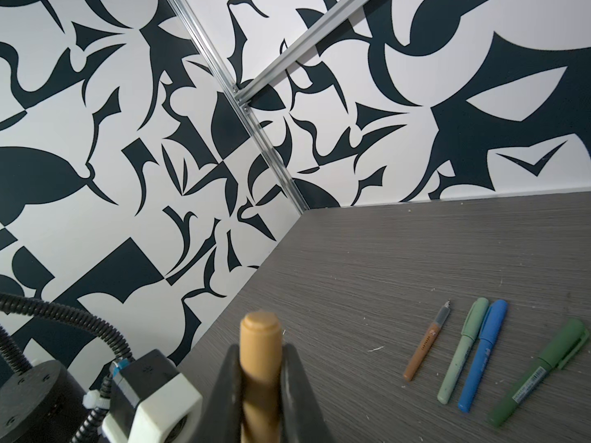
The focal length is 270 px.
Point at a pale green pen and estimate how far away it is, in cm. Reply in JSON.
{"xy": [463, 351], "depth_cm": 32.4}
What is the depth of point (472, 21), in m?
0.412
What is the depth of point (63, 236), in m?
0.617
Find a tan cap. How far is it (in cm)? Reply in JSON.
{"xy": [260, 331], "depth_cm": 7.7}
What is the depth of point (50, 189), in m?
0.610
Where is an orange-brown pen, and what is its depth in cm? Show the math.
Position in the image: (426, 343)
Edges: (405, 379), (450, 302)
Size in the image = √((450 − 405)² + (379 − 302)²) = 89 px
Real size ≈ 12.0 cm
Depth = focal length × real size ÷ size in the image = 270 × 12.0 ÷ 89 = 36.4 cm
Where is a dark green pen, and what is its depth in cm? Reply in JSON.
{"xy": [540, 372], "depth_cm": 27.2}
